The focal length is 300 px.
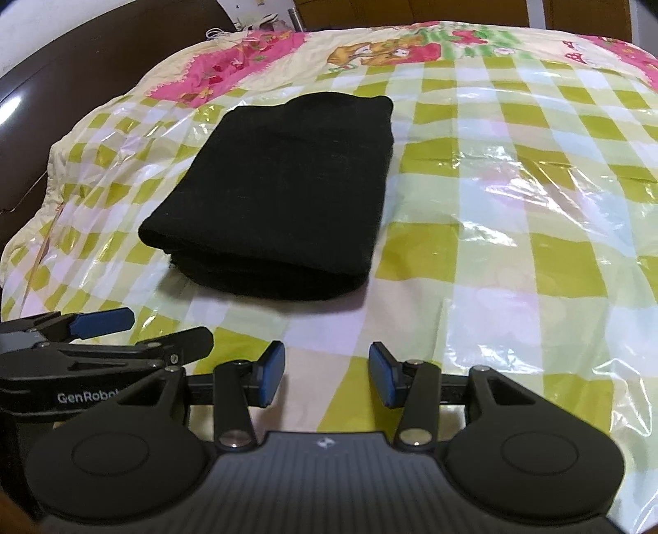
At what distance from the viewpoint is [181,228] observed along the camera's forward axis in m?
0.21

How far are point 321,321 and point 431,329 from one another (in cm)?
7.2

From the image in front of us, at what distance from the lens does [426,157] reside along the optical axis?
26.3 cm

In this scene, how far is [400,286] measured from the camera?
0.20 meters

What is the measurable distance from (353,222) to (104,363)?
16.6 centimetres

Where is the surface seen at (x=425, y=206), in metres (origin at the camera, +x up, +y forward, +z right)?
(0.055, 0.230, 0.081)

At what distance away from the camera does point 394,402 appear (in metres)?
0.10

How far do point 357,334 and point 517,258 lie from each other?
0.12 metres

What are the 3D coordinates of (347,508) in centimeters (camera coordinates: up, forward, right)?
(-3.7, 3.9, 0.4)

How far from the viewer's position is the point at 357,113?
0.28m

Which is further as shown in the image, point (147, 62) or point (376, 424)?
point (147, 62)

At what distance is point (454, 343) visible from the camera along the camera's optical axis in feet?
0.52

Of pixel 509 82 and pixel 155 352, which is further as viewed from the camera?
pixel 509 82

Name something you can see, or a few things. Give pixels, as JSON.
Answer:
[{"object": "dark headboard", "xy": [61, 82]}]

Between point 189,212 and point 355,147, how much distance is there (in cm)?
14.9

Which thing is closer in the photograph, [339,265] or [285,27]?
[339,265]

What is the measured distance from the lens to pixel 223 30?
108.7 cm

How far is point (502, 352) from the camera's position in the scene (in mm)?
145
